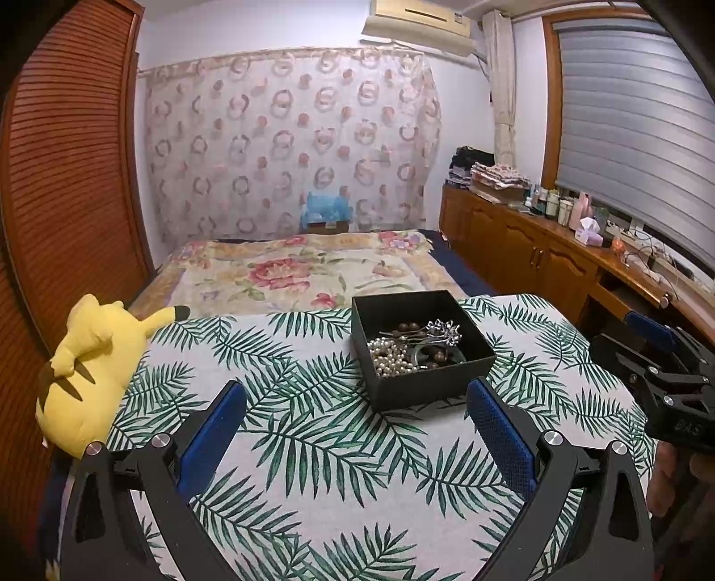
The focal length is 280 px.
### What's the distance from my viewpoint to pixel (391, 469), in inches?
8.3 in.

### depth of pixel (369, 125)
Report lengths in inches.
68.8 in.

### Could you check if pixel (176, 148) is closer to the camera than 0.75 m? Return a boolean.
False

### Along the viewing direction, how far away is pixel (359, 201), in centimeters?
204.9 cm.

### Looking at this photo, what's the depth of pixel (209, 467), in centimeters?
7.0 cm.

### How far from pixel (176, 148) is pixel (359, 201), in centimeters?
152.1 cm.

